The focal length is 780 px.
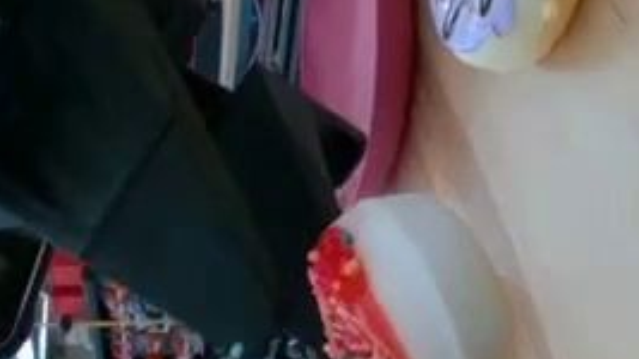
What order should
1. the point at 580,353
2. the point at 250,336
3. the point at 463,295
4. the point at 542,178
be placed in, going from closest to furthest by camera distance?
1. the point at 463,295
2. the point at 250,336
3. the point at 580,353
4. the point at 542,178

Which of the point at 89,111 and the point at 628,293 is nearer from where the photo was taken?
the point at 89,111

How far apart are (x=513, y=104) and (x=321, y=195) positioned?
144mm

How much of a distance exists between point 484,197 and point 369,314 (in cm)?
21.7

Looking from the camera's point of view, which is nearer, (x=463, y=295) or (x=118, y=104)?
(x=463, y=295)

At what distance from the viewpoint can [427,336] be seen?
0.096 metres

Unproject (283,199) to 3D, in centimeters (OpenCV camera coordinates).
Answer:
(-0.7, 0.5, 16.7)

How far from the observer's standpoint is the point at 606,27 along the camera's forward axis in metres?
0.229

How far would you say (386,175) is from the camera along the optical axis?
419 millimetres

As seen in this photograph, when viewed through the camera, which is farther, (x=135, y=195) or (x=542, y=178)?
(x=542, y=178)

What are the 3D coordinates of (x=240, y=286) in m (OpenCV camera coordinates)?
(-0.013, 0.018, 0.127)

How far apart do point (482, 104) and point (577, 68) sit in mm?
74

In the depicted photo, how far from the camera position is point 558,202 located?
252mm

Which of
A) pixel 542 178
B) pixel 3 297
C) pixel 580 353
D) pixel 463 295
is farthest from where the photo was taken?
pixel 542 178

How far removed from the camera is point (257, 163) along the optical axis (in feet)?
0.570

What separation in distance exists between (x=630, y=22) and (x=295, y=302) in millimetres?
136

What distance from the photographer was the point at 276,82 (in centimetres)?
18.5

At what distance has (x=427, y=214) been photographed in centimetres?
10.8

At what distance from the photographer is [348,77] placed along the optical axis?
1.671 ft

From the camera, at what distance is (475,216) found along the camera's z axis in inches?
12.57

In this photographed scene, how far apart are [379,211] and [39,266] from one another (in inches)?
4.97

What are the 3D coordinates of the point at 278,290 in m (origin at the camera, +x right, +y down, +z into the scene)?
(-0.007, 0.018, 0.127)

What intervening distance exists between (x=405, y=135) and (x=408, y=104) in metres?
0.016
